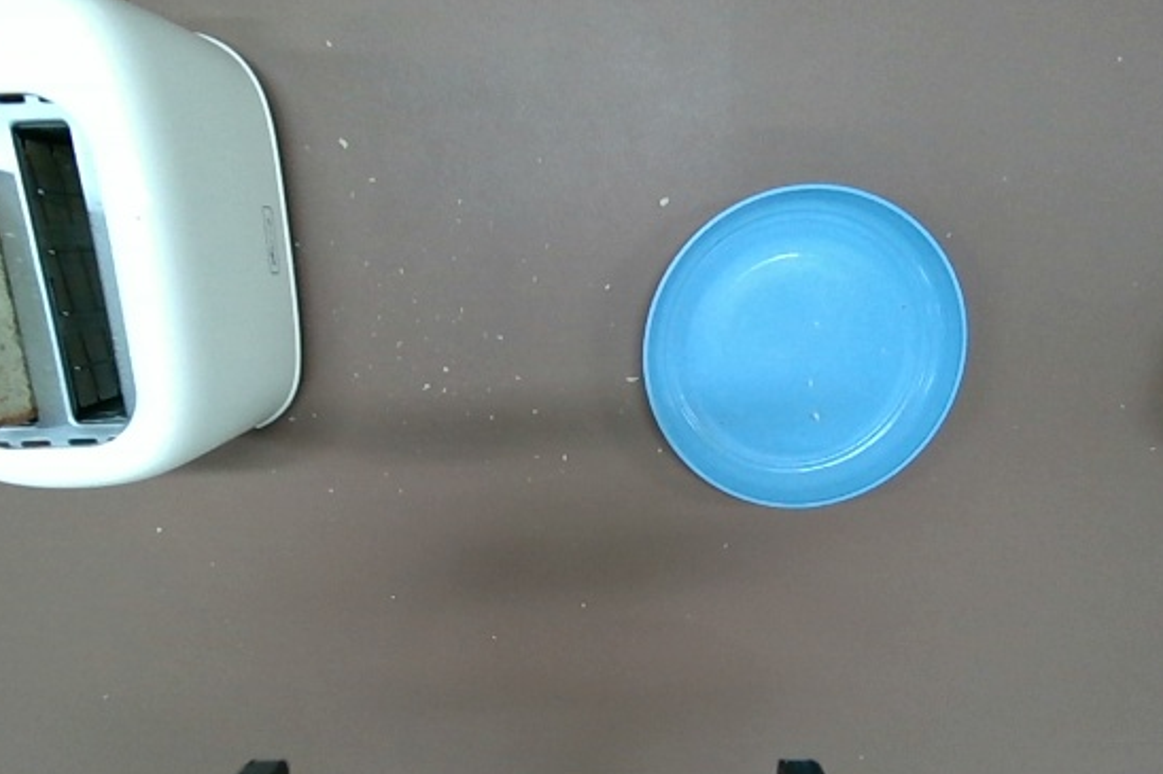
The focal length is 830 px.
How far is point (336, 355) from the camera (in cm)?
52.7
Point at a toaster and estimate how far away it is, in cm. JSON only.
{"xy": [117, 128], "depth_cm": 34.2}
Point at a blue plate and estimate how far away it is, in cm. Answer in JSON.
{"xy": [805, 342], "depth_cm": 51.9}
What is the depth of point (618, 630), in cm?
58.0
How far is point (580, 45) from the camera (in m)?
0.477
